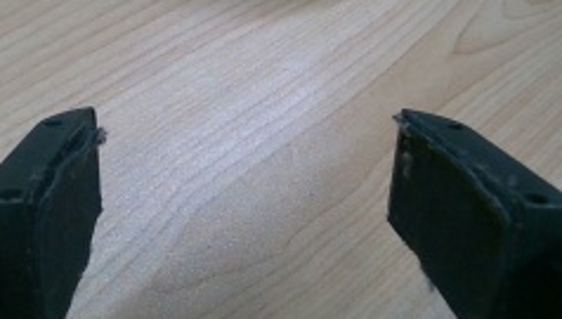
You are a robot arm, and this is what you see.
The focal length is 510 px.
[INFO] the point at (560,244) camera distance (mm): 75
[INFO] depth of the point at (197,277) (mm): 127
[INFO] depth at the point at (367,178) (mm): 151
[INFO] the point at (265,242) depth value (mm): 135
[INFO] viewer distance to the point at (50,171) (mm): 73
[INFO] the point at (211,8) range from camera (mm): 177
